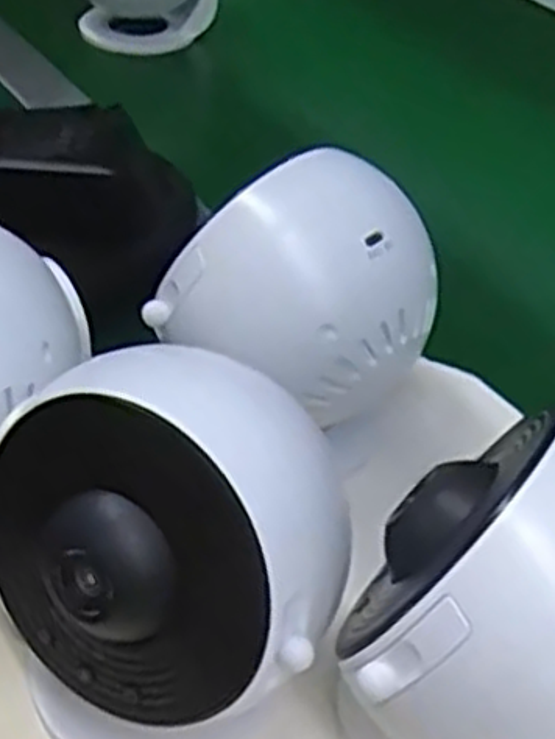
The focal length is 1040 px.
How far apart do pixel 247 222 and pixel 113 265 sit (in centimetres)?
19.4

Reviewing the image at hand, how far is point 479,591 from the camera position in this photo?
25.6cm

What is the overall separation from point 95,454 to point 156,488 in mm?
19

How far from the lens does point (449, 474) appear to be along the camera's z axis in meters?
0.306

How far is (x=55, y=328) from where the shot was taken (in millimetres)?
341

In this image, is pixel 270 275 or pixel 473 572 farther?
pixel 270 275

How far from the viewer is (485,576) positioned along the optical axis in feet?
0.838

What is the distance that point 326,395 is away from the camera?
37.4cm

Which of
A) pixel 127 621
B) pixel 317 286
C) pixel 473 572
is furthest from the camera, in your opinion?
pixel 317 286

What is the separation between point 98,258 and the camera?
53.6 cm

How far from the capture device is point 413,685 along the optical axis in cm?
26.6

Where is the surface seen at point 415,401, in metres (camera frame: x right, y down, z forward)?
(0.059, 0.014, 0.452)

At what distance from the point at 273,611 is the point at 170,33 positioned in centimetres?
58.2

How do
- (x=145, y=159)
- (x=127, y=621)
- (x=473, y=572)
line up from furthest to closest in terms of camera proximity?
1. (x=145, y=159)
2. (x=127, y=621)
3. (x=473, y=572)

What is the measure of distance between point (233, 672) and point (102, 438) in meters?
0.072

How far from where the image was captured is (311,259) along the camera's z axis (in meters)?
0.358

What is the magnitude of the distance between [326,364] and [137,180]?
7.96 inches

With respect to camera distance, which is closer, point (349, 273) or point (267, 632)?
point (267, 632)

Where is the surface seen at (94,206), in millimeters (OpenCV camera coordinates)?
(-92, -82, 518)

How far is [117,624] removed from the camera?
0.928 ft

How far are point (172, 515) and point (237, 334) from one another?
0.101 m

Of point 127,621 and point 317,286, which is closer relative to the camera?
point 127,621

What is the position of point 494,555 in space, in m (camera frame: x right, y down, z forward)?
(0.052, 0.045, 0.256)
